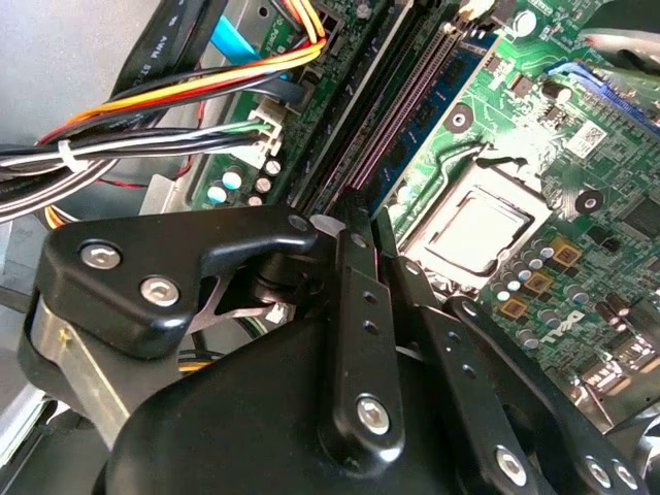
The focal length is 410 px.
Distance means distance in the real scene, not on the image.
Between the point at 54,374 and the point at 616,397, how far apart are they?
273 mm

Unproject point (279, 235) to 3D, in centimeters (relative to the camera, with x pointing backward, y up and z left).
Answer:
(-10.8, 0.2, 1.3)

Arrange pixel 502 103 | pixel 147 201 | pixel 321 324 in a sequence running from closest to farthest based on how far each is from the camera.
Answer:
pixel 321 324 < pixel 502 103 < pixel 147 201

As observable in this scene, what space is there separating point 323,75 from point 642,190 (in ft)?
0.488

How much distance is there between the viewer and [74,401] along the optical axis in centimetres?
7.8

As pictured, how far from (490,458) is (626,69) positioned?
116 mm

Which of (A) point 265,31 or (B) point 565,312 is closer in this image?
(A) point 265,31

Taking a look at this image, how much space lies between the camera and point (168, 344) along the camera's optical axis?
0.236 feet

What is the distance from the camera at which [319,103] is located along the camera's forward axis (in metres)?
0.159

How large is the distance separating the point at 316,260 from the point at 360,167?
0.217 feet

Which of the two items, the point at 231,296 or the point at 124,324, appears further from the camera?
the point at 231,296

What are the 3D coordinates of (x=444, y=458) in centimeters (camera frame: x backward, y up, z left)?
(-7.2, -3.8, -2.1)

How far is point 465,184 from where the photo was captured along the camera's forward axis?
0.568 ft

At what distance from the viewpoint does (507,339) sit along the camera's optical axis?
0.114m

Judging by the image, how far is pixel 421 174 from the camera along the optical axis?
0.175 metres

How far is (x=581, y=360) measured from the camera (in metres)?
0.235

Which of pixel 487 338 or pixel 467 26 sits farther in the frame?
pixel 467 26

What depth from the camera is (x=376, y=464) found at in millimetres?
62

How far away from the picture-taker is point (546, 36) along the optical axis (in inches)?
5.79

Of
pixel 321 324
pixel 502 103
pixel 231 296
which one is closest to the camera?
pixel 321 324

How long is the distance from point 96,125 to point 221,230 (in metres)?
0.053

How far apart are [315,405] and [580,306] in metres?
0.195

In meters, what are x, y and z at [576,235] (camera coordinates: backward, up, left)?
(-0.191, 0.004, -0.117)
